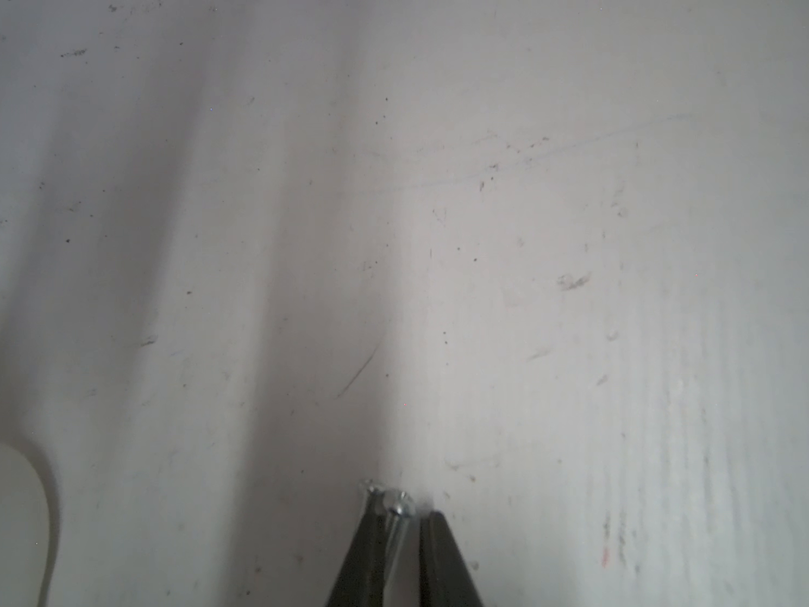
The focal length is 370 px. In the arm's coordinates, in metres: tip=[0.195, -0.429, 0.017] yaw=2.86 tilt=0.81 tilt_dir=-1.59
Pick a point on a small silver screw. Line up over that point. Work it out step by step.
Small silver screw: at (393, 506)
Going straight down, the gripper lands at: (412, 519)
Offset right in the picture: about -0.006 m
Offset up in the picture: about 0.003 m
Picture right, in the arm's axes = (cos(yaw), sin(yaw)) = (cos(2.86), sin(2.86)) = (-0.961, 0.278)
Picture up, in the arm's axes = (-sin(yaw), cos(yaw)) = (-0.278, -0.961)
Move = offset right * picture right + offset up * picture up = -0.006 * (-0.961, 0.278) + 0.003 * (-0.278, -0.961) = (0.005, -0.005) m
Target = tip + move = (0.195, -0.429) + (0.005, -0.005) = (0.200, -0.434) m
Length of the move = sqrt(0.005^2 + (-0.005)^2) = 0.007 m
Lined up already (within 0.02 m)? 0.007 < 0.02, so yes
